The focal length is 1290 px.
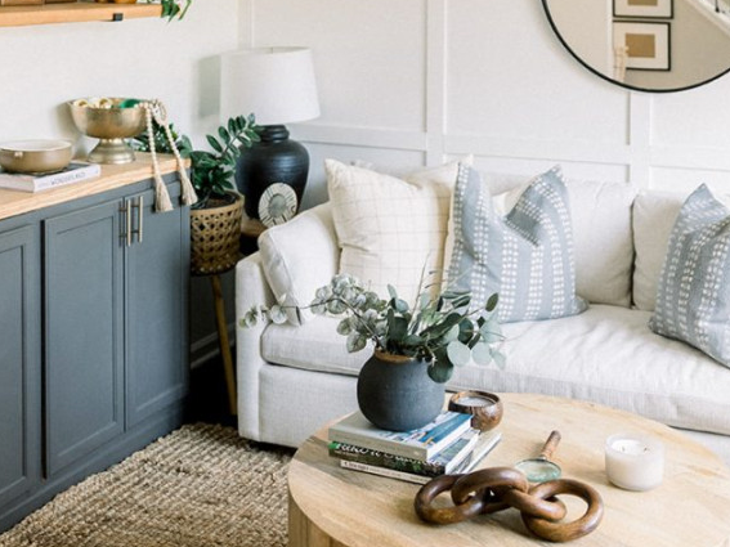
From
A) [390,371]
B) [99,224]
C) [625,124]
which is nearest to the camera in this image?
[390,371]

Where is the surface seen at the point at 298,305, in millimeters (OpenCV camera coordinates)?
(-204, 96, 3912)

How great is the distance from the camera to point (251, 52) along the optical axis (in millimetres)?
4759

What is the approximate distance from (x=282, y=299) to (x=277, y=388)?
280 millimetres

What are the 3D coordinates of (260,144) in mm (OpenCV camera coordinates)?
(-381, -470, 4689)

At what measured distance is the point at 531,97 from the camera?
15.2 ft

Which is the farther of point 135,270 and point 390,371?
point 135,270

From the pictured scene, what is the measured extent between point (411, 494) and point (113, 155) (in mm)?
1844

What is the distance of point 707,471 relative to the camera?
109 inches

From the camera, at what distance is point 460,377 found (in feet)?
12.2

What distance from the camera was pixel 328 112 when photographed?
4.97 metres

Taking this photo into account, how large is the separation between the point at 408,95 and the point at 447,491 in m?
2.52

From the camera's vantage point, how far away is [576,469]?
109 inches

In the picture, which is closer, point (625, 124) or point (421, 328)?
point (421, 328)

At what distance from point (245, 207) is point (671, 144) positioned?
59.6 inches

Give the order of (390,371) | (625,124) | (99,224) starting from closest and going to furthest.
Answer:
(390,371), (99,224), (625,124)

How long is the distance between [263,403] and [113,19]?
1278mm

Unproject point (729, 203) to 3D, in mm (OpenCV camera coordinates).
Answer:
(1089, -211, 3965)

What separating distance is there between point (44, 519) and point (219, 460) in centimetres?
65

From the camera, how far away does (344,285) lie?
2774 millimetres

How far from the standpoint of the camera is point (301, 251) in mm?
3980

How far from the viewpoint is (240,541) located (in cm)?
344
